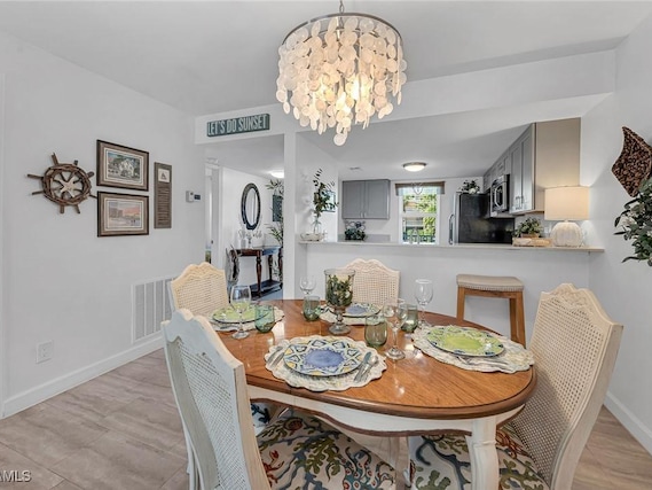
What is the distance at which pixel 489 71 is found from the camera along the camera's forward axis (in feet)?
7.95

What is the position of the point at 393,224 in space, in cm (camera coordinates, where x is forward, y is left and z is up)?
(645, -133, 41)

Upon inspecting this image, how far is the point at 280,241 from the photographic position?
20.5 feet

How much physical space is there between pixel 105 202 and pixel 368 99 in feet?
7.34

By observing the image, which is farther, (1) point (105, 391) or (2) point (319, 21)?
(1) point (105, 391)

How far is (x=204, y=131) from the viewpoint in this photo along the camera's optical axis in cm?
340

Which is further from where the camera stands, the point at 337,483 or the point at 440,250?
the point at 440,250

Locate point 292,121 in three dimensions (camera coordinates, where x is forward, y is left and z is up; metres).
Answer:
(3.03, 0.31, 1.16)

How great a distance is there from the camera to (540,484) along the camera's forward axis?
98 centimetres

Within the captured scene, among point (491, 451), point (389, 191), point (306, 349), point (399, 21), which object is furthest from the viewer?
point (389, 191)

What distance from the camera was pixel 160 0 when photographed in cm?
168

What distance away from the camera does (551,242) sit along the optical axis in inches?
99.9

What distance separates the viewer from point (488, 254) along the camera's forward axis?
2.67 m

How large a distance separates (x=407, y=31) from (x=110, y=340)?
315cm

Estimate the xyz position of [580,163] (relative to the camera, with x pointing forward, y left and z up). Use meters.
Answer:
(2.65, -2.04, 0.65)

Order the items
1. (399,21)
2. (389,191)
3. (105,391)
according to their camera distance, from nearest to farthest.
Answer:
(399,21)
(105,391)
(389,191)

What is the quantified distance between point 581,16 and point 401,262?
1961mm

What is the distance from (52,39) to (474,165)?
4.91 metres

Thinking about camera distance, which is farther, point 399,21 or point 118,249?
point 118,249

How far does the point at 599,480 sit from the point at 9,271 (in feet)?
11.2

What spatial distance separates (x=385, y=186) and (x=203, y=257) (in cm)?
386

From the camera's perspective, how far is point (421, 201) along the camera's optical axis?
6.38 metres

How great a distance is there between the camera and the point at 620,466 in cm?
166
